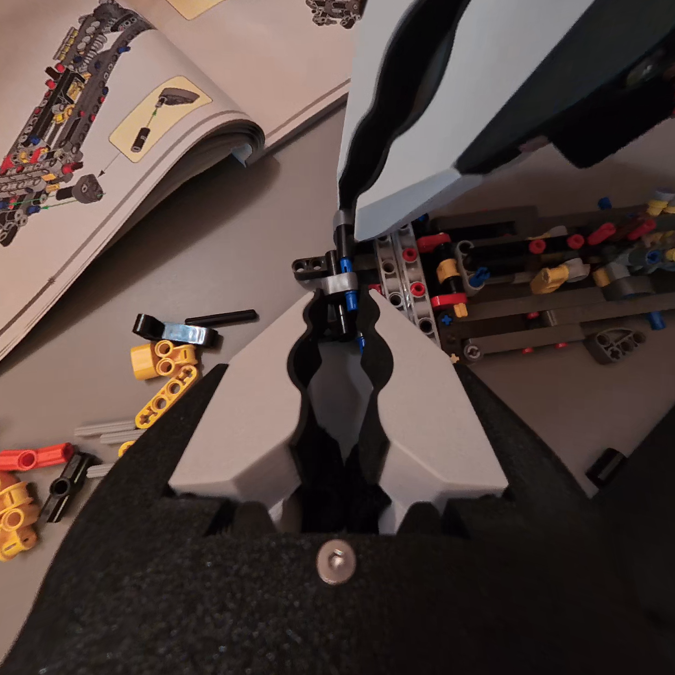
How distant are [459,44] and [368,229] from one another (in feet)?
0.202

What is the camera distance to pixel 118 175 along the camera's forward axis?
14.4 centimetres

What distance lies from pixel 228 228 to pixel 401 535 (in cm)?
15.6

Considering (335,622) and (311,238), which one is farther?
(311,238)

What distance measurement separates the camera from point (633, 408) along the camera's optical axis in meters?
0.153

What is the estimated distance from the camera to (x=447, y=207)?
174 mm

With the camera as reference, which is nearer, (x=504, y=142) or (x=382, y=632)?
(x=382, y=632)

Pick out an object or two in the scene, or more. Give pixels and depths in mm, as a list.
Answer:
- grey table (213, 247): 162 mm
- lego model (522, 281): 155 mm

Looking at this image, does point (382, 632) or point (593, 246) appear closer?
point (382, 632)

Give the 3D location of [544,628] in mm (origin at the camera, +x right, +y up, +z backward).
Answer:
(27, -38, -44)

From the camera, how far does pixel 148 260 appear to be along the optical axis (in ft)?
0.520

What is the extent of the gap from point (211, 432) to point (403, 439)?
1.71 inches

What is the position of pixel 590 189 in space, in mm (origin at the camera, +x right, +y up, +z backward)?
(145, 85, -184)

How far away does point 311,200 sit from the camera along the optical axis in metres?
0.172

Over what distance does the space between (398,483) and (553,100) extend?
0.085 metres

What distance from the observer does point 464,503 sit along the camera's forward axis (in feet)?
0.203

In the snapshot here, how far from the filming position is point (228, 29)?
0.193m

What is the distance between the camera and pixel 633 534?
4.87 inches
